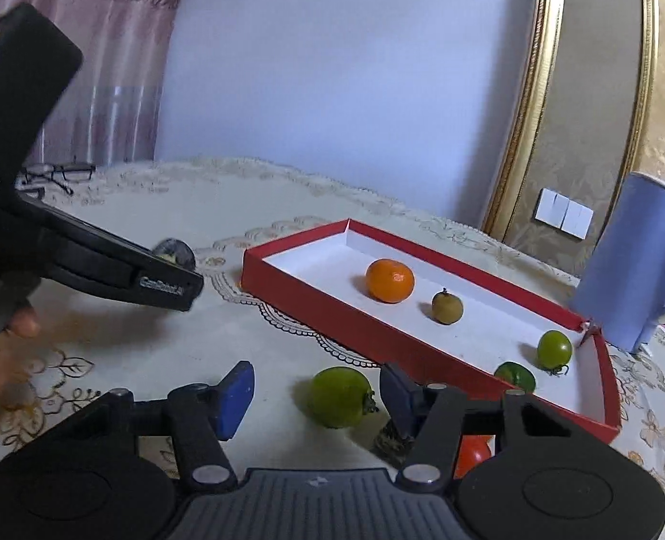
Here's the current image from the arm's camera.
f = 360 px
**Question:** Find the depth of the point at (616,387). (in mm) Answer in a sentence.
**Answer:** From the lens, the point at (616,387) is about 209 mm away.

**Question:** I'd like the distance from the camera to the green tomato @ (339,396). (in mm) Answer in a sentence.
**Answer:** The green tomato @ (339,396) sits 174 mm from the camera.

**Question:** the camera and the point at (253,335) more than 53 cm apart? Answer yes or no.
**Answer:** No

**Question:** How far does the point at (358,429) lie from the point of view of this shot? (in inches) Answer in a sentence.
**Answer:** Along the camera's viewing axis, the point at (358,429) is 7 in out.

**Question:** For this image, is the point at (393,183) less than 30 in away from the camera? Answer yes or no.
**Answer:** No

